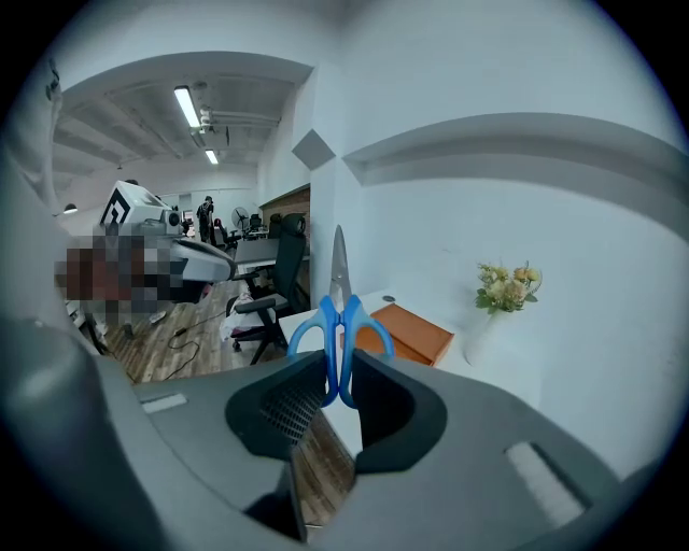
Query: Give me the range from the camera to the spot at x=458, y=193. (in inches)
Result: In this image, the depth of the spot at x=458, y=193 is roughly 20.3in.
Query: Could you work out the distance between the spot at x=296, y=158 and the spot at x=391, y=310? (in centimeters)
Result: The real-world distance between the spot at x=296, y=158 and the spot at x=391, y=310 is approximately 194.2cm.
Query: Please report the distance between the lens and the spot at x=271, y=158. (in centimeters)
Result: The range from the camera to the spot at x=271, y=158 is 278.3cm.
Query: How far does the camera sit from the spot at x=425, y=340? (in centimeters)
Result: Seen from the camera, the spot at x=425, y=340 lies at a depth of 42.6cm.
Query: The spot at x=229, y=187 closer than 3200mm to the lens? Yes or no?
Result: No.
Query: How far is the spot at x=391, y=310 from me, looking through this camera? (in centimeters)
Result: The estimated depth of the spot at x=391, y=310 from the camera is 57.0cm.
